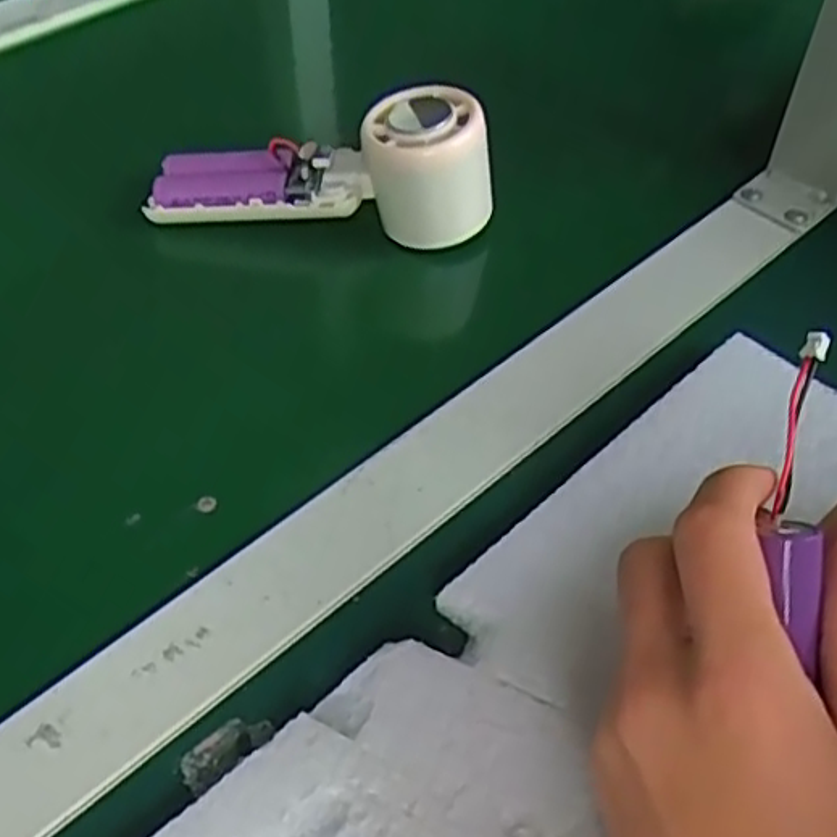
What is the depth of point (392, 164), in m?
0.409
